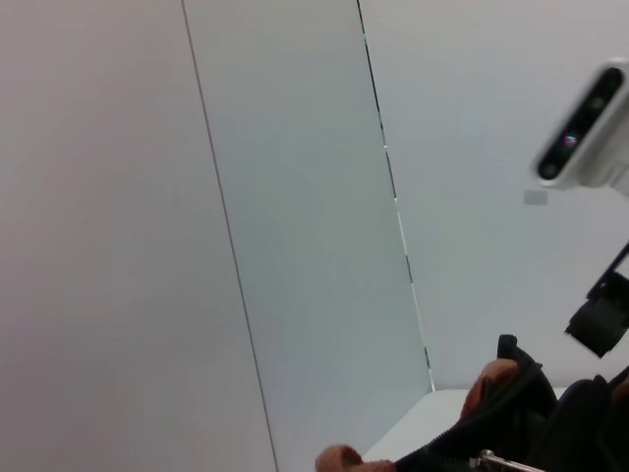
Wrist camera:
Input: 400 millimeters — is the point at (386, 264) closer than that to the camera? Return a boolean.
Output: false
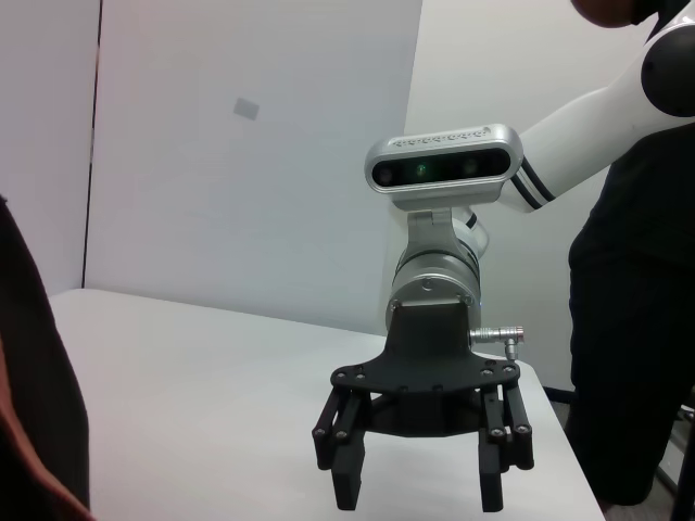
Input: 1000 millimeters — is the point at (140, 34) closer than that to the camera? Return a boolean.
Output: true
